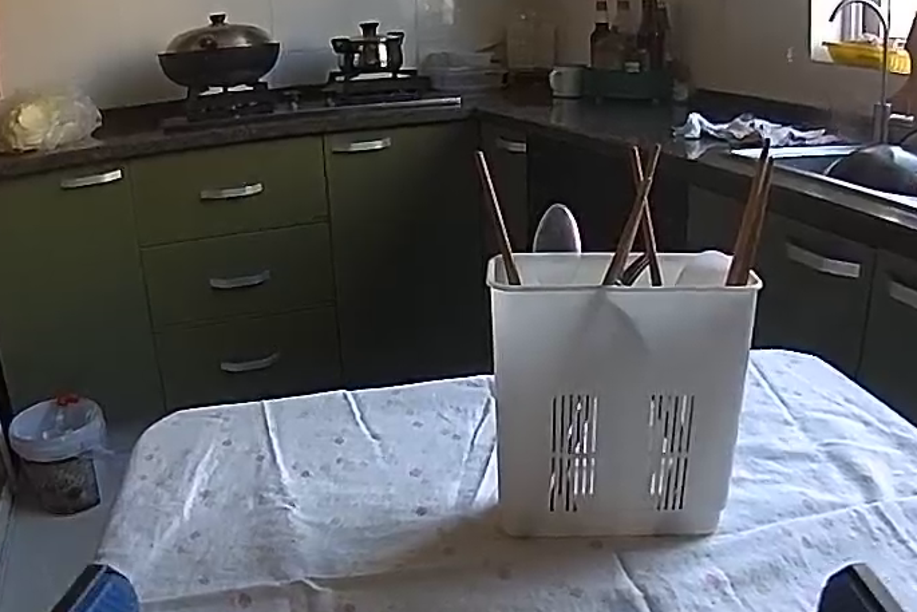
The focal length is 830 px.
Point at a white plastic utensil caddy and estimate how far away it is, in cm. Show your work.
Pixel: (620, 385)
Opposite edges: (495, 395), (742, 395)
Size in the image = 742 - 495 = 247 px
Physical size ~ 13.5 cm
Distance from the camera = focal length * physical size / size in the image = 830 * 13.5 / 247 = 45.4 cm
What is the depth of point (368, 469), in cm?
55.6
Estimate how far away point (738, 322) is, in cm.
41.6
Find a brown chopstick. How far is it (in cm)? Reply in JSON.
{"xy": [509, 271], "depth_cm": 46.0}
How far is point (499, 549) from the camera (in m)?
0.468
